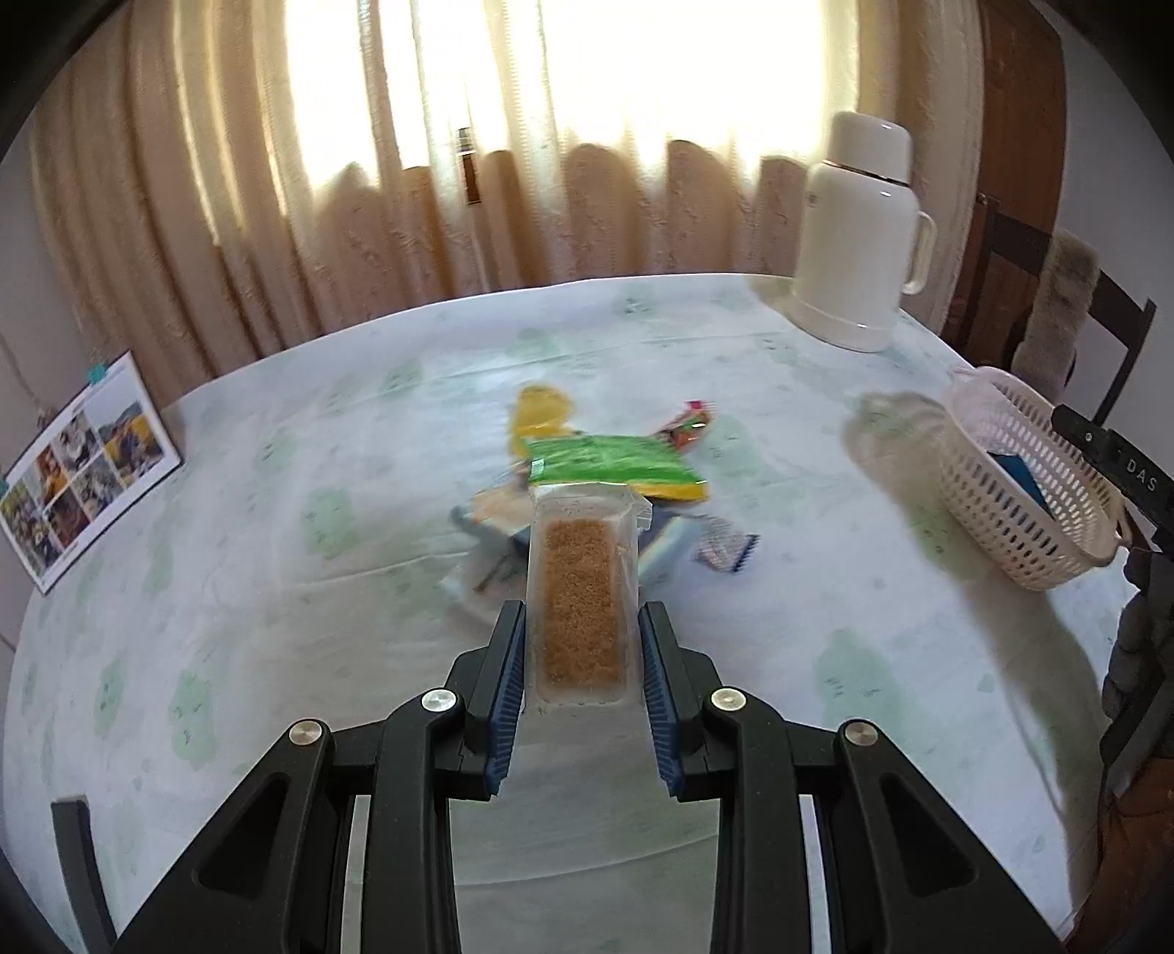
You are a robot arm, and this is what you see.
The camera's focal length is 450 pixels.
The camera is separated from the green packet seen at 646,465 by 23.0 centimetres.
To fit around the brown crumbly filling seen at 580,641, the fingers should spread 2.0 centimetres.
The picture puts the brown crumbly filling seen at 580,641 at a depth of 11.3 centimetres.
